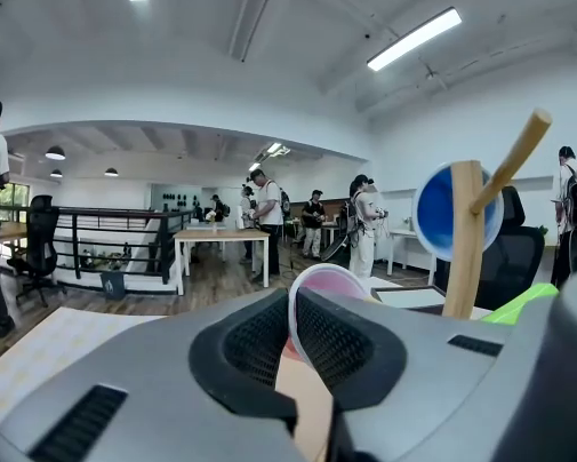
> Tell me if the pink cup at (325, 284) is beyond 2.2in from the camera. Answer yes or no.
yes
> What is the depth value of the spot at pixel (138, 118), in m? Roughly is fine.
around 1.59m
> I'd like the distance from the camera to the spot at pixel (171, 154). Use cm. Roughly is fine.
around 395cm
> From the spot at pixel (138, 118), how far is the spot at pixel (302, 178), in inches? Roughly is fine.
around 178in
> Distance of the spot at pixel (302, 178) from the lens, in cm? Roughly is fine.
around 534cm
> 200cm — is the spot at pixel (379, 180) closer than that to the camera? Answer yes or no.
no
